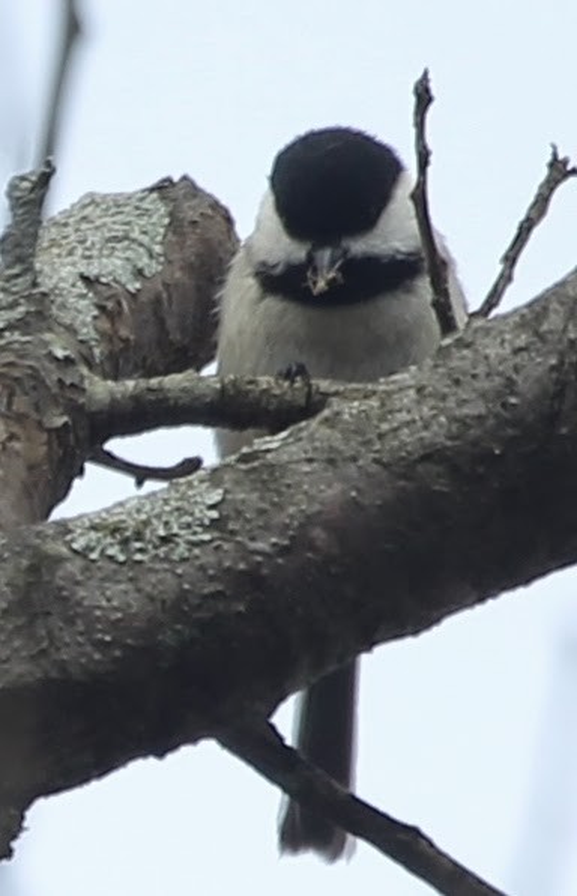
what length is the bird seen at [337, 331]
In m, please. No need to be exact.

0.13 m

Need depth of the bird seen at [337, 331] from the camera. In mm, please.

512 mm

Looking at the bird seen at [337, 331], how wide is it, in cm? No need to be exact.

4 cm

